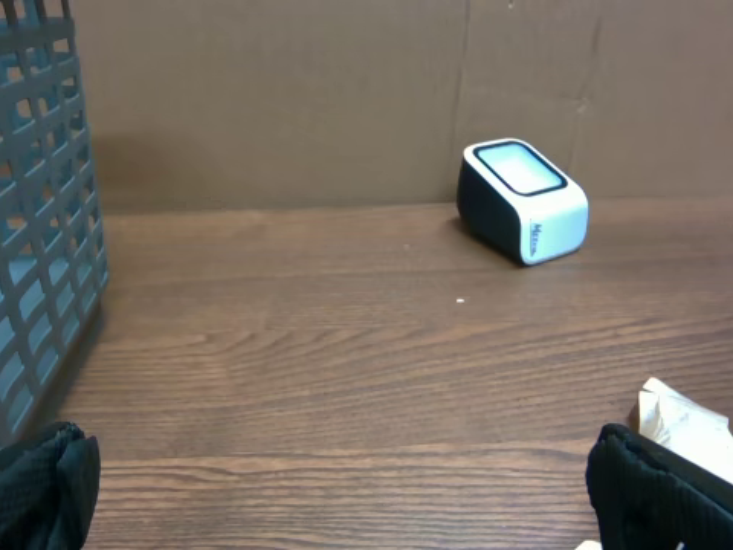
Prompt: How far away from the viewer does the point at (x=632, y=304) sit (mm)? Tell me briefly.
Response: That's 440 mm.

Prompt: Depth comparison between the point at (x=347, y=197) and the point at (x=542, y=338): which is farther? Tell me briefly.
Response: The point at (x=347, y=197) is farther.

Prompt: From this vantage point, how far off is the point at (x=298, y=375) (mm)? Tell me briefly.
Response: Somewhere near 356 mm.

Prompt: Where along the depth axis is the point at (x=344, y=341), counting from the camera (mm)? Tell me briefly.
Response: It's roughly 391 mm from the lens.

